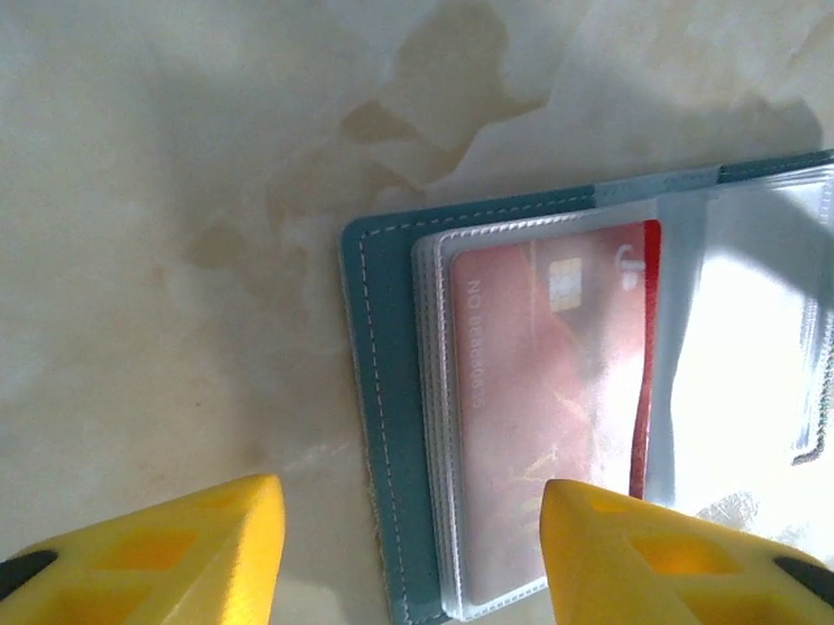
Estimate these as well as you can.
<question>With x increasing rightward, is the step dx from the image centre to the wallet positive?</question>
<answer>yes</answer>
<question>Left or right: which direction should I push the red card at pixel (x=551, y=313) to close its gap with the photo's centre line?</question>
<answer>left</answer>
<question>A tight bounding box around the wallet must grow to also include the red card at pixel (x=551, y=313). Which side edge has to be pushed outward, the left or right one?</question>
<answer>left</answer>
